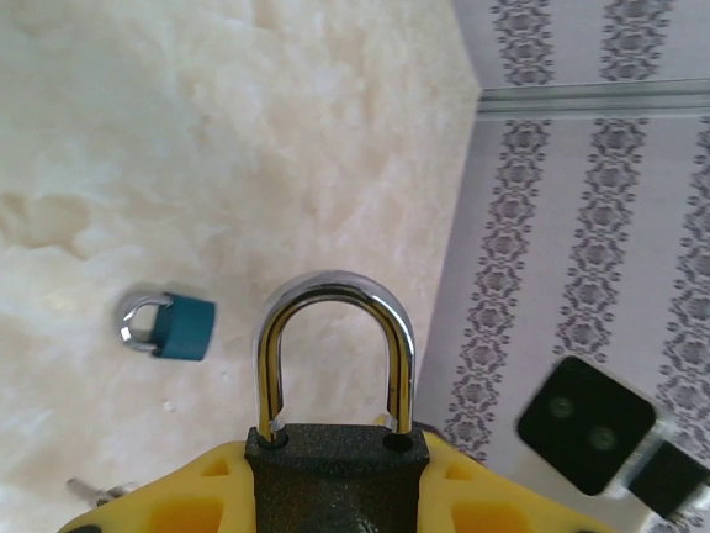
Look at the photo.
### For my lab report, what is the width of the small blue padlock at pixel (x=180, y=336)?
3.6 centimeters.

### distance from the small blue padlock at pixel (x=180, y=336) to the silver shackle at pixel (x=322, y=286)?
21.7 centimeters.

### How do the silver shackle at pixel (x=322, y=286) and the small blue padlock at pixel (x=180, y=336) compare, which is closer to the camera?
The silver shackle.

